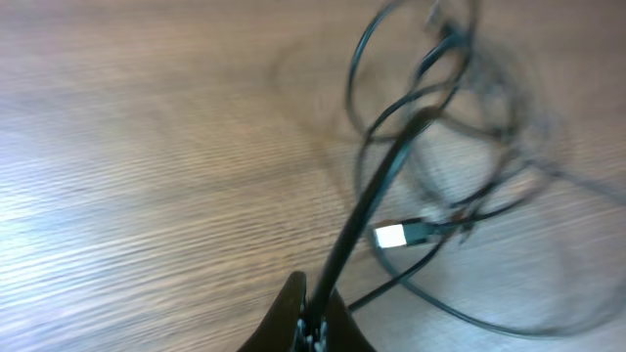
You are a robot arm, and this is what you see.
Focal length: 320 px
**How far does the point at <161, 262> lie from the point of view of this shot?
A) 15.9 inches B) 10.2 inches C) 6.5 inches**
C)

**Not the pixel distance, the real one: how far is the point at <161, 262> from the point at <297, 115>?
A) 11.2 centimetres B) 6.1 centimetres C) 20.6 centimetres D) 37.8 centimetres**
A)

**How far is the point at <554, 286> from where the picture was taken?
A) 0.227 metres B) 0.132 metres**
A)

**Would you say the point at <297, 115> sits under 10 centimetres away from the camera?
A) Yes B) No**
B)

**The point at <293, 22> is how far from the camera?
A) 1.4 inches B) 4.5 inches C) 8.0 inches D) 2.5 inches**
C)

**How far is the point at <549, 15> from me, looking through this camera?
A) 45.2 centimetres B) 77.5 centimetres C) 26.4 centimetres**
C)

